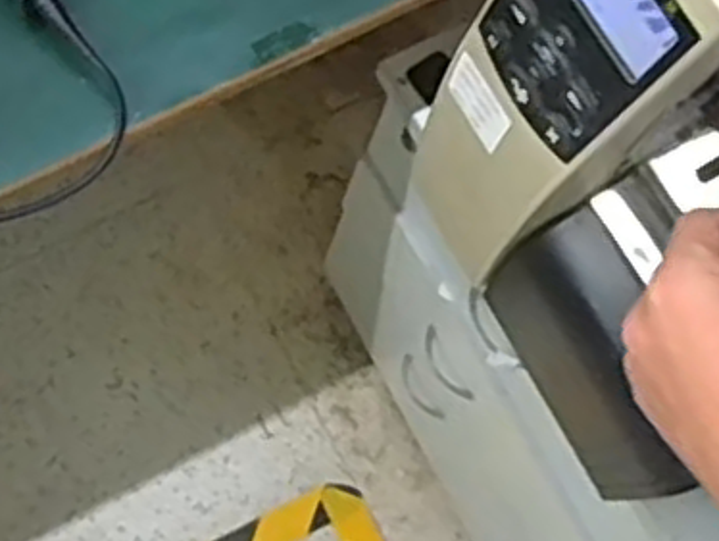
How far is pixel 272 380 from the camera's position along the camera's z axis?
1.330 m

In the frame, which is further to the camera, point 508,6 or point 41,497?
point 41,497

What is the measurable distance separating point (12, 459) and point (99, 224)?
307 mm

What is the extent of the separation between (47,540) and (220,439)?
0.234 m

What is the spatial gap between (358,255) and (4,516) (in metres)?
0.524

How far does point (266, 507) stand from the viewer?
1.289 meters

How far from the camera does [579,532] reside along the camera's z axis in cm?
90.9

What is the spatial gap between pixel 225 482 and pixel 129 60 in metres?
0.765

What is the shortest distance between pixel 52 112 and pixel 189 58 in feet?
0.287

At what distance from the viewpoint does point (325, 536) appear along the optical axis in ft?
4.248

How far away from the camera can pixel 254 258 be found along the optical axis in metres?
1.356

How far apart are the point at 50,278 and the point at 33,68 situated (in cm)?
73.7

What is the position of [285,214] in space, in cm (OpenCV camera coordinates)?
(-9.6, -7.1, 138.4)

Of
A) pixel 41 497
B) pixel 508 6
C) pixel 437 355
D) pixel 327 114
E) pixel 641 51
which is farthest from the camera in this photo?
pixel 327 114

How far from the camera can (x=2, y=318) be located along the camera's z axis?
130.0cm

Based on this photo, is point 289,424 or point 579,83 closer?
point 579,83

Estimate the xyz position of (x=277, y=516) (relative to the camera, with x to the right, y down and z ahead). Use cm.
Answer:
(-9.9, 29.0, 129.0)

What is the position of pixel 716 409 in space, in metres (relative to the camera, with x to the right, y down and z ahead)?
(0.130, 0.051, 0.428)

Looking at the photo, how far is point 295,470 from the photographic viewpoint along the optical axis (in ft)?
4.289

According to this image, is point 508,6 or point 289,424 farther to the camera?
point 289,424

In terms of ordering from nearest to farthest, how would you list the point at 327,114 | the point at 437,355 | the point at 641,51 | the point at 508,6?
the point at 641,51, the point at 508,6, the point at 437,355, the point at 327,114

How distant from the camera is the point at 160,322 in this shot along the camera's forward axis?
52.39 inches

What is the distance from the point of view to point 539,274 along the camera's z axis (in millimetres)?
648
